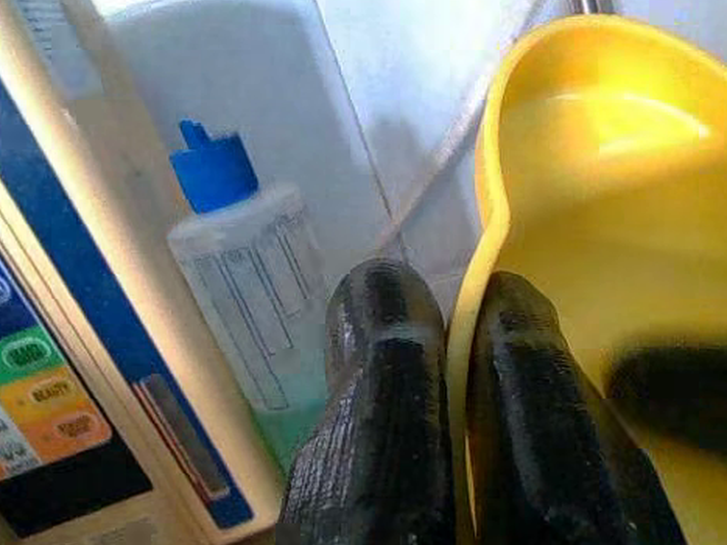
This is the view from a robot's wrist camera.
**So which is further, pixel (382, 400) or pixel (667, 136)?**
Pixel (667, 136).

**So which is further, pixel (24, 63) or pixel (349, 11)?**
Pixel (349, 11).

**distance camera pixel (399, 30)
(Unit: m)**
0.418 m.

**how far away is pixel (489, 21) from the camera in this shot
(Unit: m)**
0.420 m.

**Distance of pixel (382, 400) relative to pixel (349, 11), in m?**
0.395 m.

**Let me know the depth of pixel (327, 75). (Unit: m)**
0.423 m.

